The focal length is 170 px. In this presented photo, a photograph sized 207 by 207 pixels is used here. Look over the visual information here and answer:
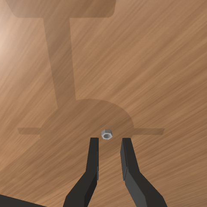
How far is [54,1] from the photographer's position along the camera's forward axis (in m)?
0.096

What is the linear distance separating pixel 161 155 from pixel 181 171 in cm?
5.2

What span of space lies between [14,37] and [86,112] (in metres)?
0.079

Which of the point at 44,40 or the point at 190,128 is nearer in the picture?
the point at 44,40

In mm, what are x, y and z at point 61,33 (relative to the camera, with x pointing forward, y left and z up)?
(108, 27, 44)

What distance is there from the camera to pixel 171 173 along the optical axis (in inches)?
9.03

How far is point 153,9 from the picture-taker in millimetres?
101

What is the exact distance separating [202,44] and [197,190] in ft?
0.785

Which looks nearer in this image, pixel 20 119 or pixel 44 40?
pixel 44 40

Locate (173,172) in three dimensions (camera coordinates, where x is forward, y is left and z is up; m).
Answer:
(0.226, -0.092, -0.091)

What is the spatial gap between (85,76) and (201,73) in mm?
87

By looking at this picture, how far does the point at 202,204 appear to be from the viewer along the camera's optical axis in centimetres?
30.2

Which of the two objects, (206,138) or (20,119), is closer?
(20,119)

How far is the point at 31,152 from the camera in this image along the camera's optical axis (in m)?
0.190

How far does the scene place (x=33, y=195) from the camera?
0.263m

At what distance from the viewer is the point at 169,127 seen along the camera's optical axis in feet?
0.553

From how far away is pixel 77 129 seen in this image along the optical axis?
16.7cm
